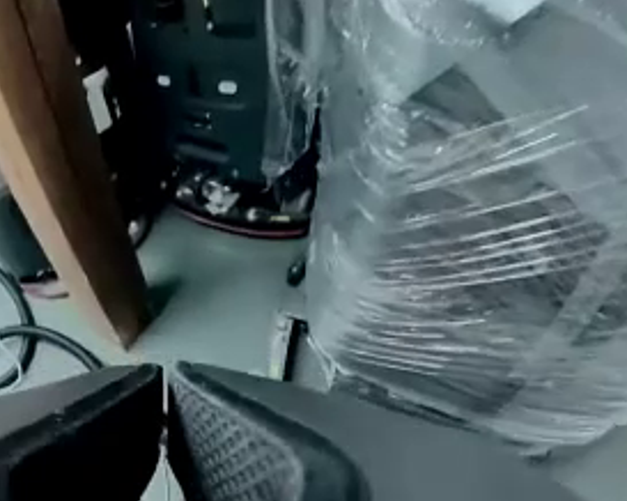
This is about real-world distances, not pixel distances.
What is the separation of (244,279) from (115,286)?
1.578 feet

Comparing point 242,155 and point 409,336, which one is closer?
point 409,336

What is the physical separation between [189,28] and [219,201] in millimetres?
627

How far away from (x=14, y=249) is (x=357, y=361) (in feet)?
3.162

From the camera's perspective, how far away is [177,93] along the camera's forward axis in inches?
38.14

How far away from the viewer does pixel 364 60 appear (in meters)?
0.359

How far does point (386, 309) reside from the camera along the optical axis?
51.9 cm

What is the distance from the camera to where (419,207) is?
1.305ft

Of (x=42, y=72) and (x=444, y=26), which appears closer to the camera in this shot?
(x=444, y=26)

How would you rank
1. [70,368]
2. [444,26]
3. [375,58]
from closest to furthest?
[444,26], [375,58], [70,368]

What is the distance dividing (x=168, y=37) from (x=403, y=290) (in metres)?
0.908

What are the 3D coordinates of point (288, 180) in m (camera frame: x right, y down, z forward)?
(-0.079, -0.237, 1.196)

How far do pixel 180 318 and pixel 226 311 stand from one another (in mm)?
147

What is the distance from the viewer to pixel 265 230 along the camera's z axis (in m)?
1.263

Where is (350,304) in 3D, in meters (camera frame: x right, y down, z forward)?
(0.056, 0.081, 0.558)

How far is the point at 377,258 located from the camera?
0.473 m

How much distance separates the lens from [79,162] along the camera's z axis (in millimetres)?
519

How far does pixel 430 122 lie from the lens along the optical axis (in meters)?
0.339

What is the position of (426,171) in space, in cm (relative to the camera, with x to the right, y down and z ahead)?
(11.7, -7.7, 36.9)

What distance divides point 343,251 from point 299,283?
0.551 m

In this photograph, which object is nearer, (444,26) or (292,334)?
(444,26)

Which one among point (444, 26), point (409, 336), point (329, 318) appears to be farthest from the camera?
point (329, 318)

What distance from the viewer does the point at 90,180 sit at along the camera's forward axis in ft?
1.850
